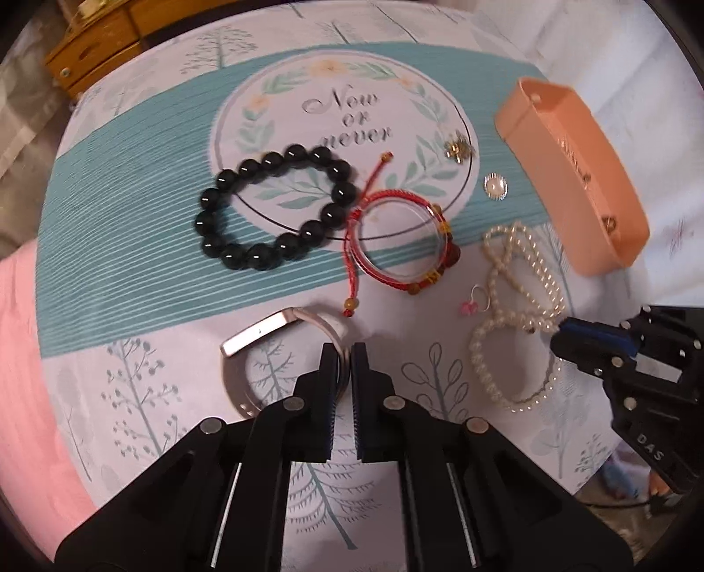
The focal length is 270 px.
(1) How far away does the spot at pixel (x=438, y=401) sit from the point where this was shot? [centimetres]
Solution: Roughly 14 centimetres from the viewpoint.
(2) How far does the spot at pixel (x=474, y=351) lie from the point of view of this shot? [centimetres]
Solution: Its depth is about 15 centimetres.
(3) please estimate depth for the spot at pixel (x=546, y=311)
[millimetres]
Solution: I'd say 154 millimetres.
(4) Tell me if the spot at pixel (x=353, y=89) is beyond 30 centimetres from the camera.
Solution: No.
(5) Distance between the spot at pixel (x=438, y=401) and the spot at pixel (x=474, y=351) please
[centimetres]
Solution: My estimate is 4 centimetres.
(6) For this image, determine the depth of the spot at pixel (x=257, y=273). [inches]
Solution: Close to 6 inches.
